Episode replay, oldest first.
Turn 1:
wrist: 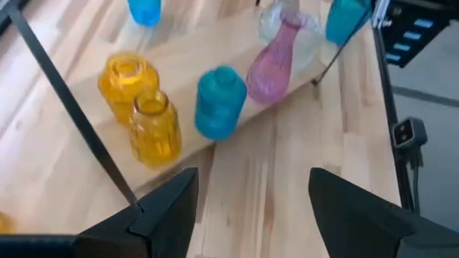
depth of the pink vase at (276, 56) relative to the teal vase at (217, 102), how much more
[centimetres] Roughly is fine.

6

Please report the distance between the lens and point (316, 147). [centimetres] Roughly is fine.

48

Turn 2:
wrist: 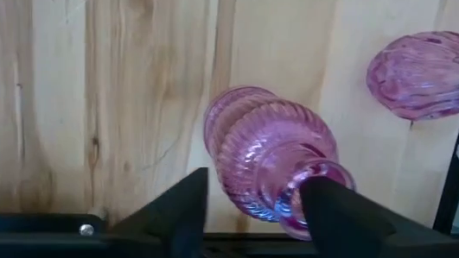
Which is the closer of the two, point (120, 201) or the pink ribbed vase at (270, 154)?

pink ribbed vase at (270, 154)

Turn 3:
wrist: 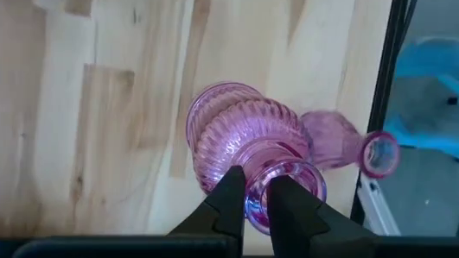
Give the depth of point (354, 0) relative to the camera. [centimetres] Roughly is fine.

31

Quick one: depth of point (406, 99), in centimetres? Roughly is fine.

126

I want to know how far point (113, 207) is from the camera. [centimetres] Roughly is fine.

27

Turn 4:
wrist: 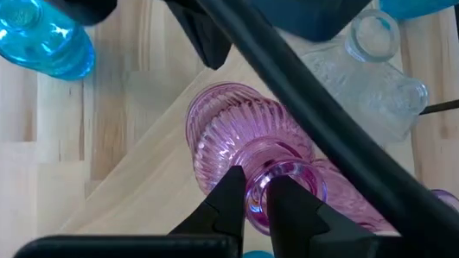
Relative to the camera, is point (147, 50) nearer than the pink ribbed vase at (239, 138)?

nope

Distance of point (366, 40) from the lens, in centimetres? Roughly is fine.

19

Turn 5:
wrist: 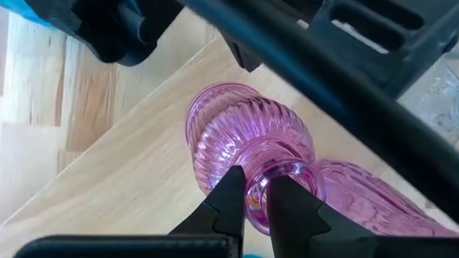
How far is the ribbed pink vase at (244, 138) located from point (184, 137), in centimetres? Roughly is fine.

11

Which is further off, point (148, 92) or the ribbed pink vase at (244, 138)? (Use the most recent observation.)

point (148, 92)

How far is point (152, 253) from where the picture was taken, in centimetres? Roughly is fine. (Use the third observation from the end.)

3

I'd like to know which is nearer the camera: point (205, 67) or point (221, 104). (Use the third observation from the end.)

point (221, 104)

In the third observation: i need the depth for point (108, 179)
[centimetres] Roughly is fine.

27

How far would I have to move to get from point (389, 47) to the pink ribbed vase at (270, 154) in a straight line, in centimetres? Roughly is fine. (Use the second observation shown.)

16

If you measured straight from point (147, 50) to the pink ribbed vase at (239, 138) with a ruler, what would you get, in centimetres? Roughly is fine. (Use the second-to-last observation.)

24

